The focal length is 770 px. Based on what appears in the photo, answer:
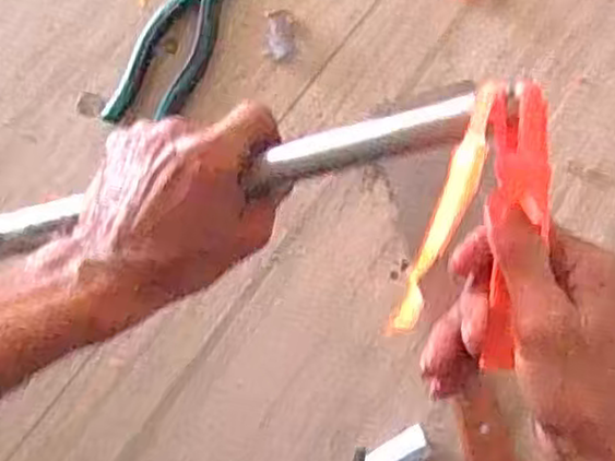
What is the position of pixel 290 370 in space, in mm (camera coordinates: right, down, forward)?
(-10, 98, 576)

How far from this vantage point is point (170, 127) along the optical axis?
38.7cm

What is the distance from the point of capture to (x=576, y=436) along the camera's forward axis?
1.016 feet

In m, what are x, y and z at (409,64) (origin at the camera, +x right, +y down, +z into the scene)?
(0.082, -0.133, 0.603)

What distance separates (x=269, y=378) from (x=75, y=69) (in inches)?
11.25

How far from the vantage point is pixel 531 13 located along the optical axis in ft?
1.957

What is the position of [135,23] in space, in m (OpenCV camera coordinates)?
(-0.137, -0.169, 0.634)

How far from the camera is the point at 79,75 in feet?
2.070

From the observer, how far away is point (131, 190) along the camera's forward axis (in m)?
0.389

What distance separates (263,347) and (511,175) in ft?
0.958

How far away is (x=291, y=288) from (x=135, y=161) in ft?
0.710

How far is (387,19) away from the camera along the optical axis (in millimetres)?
610

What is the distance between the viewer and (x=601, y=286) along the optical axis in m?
0.323

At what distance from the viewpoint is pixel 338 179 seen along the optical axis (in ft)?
1.927

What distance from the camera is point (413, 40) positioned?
60.5cm

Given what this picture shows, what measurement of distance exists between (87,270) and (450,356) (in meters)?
0.170

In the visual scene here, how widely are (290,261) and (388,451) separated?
0.494 feet

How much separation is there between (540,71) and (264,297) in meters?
0.276
